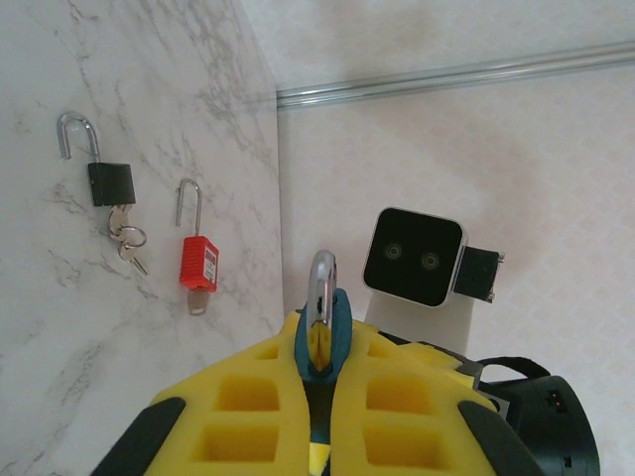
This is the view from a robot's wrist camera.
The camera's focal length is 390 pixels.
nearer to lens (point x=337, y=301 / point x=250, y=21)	point x=337, y=301
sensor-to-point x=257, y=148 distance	0.658 m
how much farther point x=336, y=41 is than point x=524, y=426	0.536 m
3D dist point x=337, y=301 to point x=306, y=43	0.757 m
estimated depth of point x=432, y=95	0.857 m
